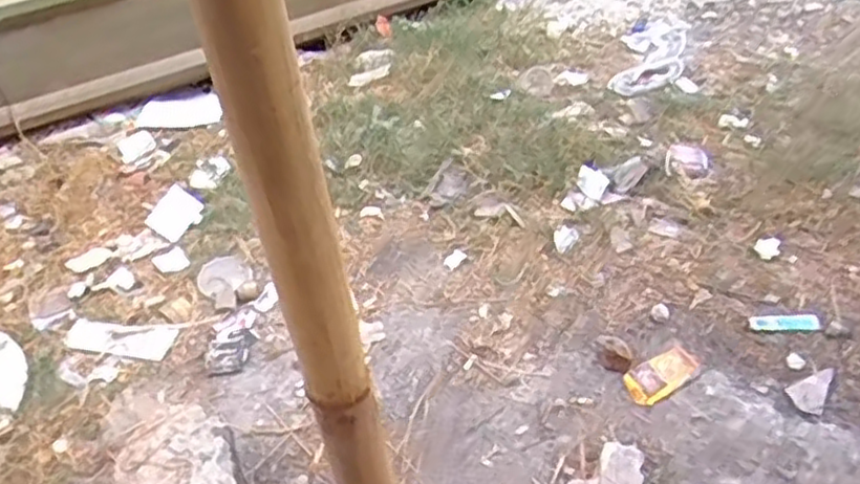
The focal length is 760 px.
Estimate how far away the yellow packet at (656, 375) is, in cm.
110.0
